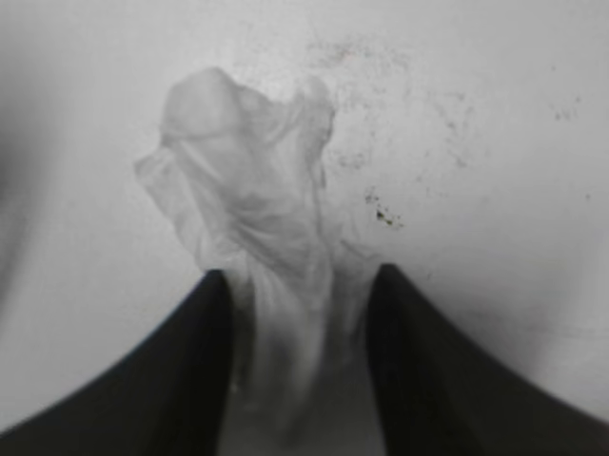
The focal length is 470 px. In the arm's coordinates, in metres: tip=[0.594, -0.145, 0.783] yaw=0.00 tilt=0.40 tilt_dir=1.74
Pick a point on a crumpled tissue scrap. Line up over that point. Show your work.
Crumpled tissue scrap: pixel (253, 237)
Going straight down, the gripper lands at: (302, 308)
Error right in the image ≈ -0.010 m
Error up in the image ≈ 0.021 m
Image right, in the arm's axes = (cos(yaw), sin(yaw)) = (cos(0.00), sin(0.00)) = (1.000, 0.000)
Image up, in the arm's axes = (-sin(yaw), cos(yaw)) = (0.000, 1.000)
Move = error right × image right + error up × image up = -0.010 × (1.000, 0.000) + 0.021 × (0.000, 1.000) = (-0.010, 0.021) m
Target = tip + move = (0.594, -0.145) + (-0.010, 0.021) = (0.584, -0.124) m
Distance to move = √((-0.010)² + 0.021²) = 0.023 m
Already lined up (within 0.02 m)? 0.023 ≥ 0.02, so no
